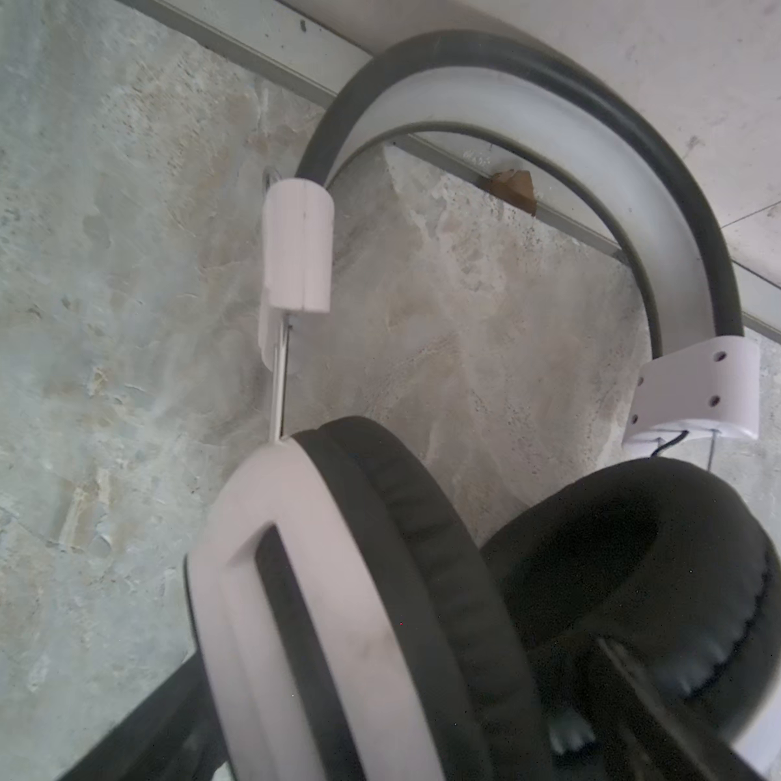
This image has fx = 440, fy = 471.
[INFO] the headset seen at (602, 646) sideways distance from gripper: Right 0.038m
